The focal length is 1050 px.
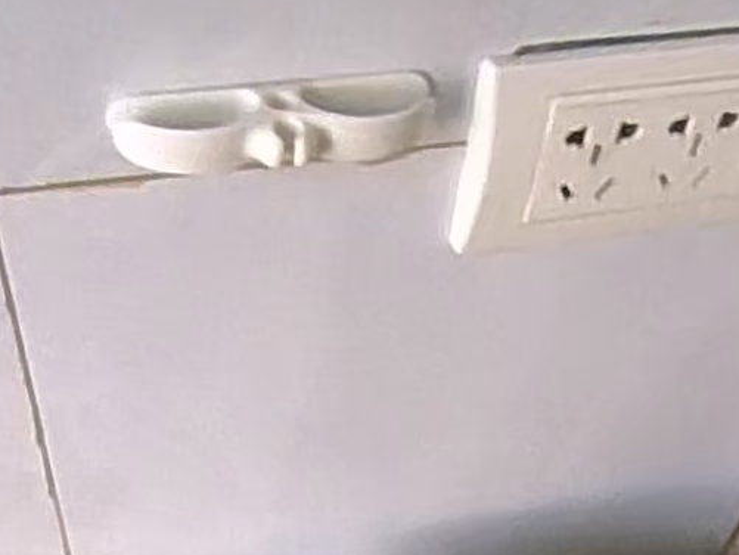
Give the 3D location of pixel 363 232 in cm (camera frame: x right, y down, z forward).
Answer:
(-0.2, -1.5, 34.9)

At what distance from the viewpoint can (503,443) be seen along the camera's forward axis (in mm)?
468

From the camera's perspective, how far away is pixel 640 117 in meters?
0.34

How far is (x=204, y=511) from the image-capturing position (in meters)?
0.43

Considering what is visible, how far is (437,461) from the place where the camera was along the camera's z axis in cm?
45.7

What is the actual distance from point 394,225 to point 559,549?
0.28 m

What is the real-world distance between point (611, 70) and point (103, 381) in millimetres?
197

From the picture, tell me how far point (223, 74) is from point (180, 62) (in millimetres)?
12

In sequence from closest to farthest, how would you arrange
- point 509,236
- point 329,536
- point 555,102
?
point 555,102 → point 509,236 → point 329,536

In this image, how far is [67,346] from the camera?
34.8 cm

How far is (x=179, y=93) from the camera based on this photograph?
11.59 inches

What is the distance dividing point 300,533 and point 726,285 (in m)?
0.21

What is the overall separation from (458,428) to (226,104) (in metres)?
0.20

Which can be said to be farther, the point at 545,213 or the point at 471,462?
the point at 471,462

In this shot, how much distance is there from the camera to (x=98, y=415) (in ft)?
1.23

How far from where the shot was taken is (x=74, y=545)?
16.69 inches

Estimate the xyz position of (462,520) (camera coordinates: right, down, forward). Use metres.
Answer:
(0.044, 0.116, 0.498)

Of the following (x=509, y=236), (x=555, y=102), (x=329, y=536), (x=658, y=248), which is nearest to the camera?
(x=555, y=102)

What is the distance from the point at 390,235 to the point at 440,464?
145mm

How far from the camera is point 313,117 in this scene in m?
0.29

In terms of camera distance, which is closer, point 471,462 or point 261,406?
point 261,406

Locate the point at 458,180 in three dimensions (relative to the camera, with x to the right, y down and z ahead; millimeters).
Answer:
(28, -31, 343)

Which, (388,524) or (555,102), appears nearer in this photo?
(555,102)
